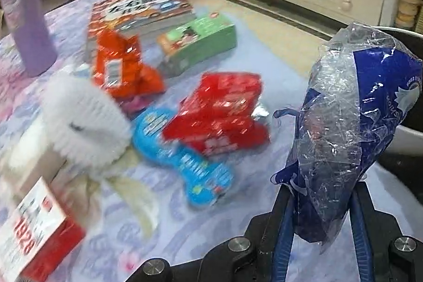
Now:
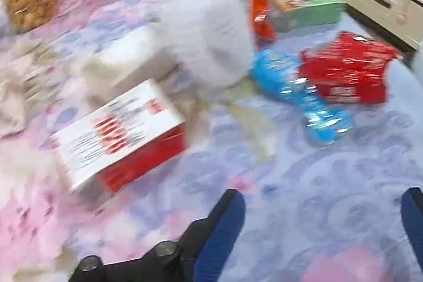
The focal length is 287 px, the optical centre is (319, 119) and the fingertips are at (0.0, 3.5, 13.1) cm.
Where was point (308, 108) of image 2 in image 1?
[185, 169]
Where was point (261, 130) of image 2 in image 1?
[144, 203]
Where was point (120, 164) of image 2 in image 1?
[34, 262]
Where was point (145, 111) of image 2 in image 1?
[42, 210]
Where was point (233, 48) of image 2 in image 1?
[100, 127]
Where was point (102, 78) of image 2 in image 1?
[13, 181]
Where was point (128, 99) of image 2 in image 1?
[30, 201]
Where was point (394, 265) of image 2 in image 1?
out of view
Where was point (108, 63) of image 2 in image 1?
[12, 167]
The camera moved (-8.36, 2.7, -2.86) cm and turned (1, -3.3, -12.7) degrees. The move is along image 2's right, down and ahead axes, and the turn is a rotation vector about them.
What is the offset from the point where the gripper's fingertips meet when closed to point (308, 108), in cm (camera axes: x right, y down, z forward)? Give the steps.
In image 1: (185, 169)
Lens distortion: too large to triangulate
Estimated depth ~ 22.2 cm
Right of the camera = (x - centre x) * depth / focal length = (308 - 319) * 22.2 / 287 = -0.9 cm
Down from the camera = (y - centre y) * depth / focal length = (108 - 119) * 22.2 / 287 = -0.9 cm
From the fingertips = (right, down, depth) - fingertips = (-0.9, -0.9, 22.2) - (0.0, 3.5, 13.1) = (-0.9, -4.4, 9.1) cm
Between the fingers? no
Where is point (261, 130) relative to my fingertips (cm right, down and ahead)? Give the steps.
In image 1: (144, 203)
Lens distortion: too large to triangulate
Estimated depth ~ 20.5 cm
Right of the camera = (x - centre x) * depth / focal length = (261 - 319) * 20.5 / 287 = -4.1 cm
Down from the camera = (y - centre y) * depth / focal length = (130 - 119) * 20.5 / 287 = 0.8 cm
From the fingertips = (right, down, depth) - fingertips = (-4.1, 0.8, 20.5) - (0.0, 3.5, 13.1) = (-4.1, -2.7, 7.4) cm
Between the fingers? no
